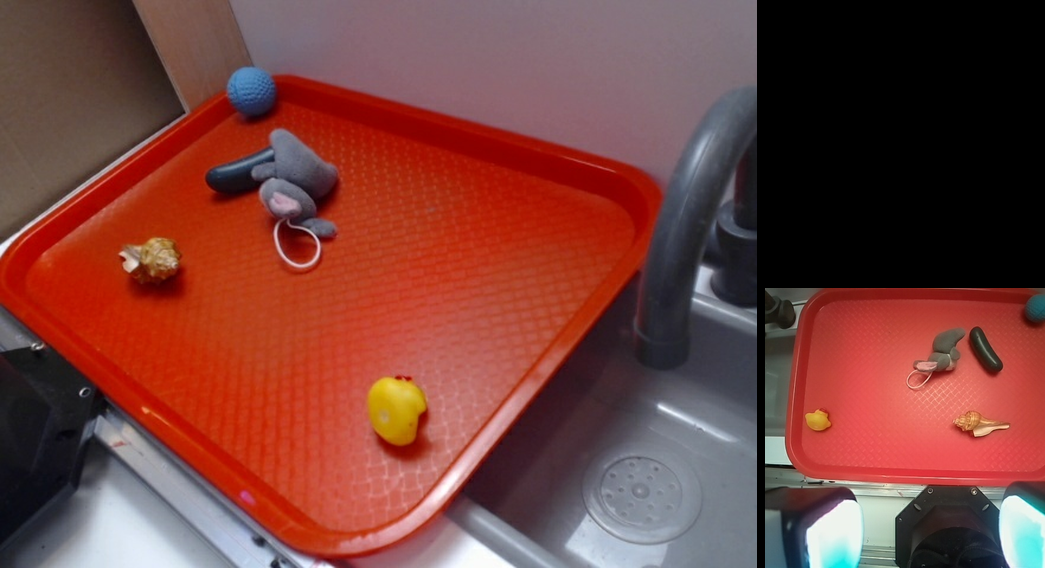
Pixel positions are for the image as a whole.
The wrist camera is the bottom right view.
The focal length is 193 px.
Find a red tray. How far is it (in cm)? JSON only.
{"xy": [863, 451], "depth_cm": 29.6}
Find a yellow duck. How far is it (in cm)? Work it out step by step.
Location: (818, 420)
Edge pixels: (806, 424), (827, 417)
Apparent size = √((827 − 806)² + (424 − 417)²) = 22 px
Physical size ≈ 3.4 cm
Depth = focal length × physical size ÷ apparent size = 193 × 3.4 ÷ 22 = 29.8 cm
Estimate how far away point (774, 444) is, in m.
0.310
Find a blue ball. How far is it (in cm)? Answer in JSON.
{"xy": [1039, 307], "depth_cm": 27.7}
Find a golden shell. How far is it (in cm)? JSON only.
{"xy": [978, 423], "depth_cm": 28.0}
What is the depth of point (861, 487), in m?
0.293
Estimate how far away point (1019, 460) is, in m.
0.296
